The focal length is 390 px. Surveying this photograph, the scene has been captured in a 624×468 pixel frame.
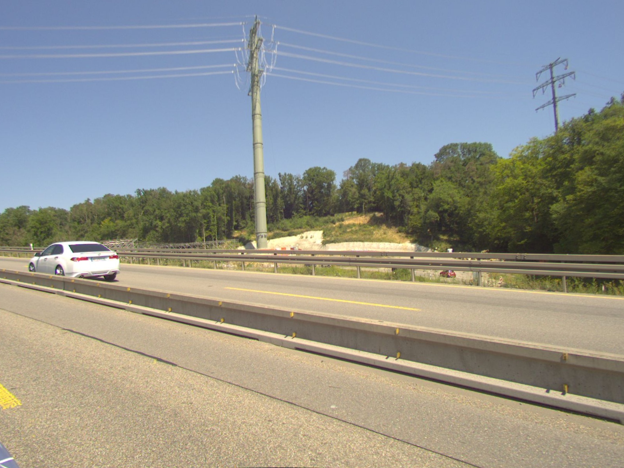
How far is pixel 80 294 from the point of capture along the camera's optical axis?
369 inches

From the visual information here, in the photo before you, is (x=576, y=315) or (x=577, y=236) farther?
(x=577, y=236)

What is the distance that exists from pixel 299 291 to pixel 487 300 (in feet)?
14.9

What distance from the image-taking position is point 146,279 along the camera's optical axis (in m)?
14.2

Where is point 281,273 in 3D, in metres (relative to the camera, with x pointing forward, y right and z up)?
(15.32, -1.22, -1.54)

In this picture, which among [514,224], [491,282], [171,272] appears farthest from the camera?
[514,224]

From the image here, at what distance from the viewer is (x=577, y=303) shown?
27.1ft

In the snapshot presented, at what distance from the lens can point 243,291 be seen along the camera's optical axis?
34.6 ft

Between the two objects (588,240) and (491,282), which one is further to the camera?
(588,240)

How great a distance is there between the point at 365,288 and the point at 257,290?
301 centimetres

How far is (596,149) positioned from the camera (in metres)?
54.9

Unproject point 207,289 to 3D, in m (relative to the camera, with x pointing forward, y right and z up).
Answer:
(11.15, -3.06, -1.56)

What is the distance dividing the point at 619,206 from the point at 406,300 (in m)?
51.6

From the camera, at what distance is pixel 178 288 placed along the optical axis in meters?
11.2

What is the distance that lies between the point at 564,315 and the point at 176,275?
42.8 ft

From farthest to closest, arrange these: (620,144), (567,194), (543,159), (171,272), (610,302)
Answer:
(543,159)
(567,194)
(620,144)
(171,272)
(610,302)

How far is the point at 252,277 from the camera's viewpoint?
14349 mm

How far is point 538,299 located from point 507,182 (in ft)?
259

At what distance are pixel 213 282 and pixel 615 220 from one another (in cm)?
5182

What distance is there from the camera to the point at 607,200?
50.8 metres

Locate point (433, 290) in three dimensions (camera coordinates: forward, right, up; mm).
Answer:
(10364, 3131, -1424)

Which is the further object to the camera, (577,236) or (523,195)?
(523,195)

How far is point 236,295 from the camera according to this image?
1001 centimetres
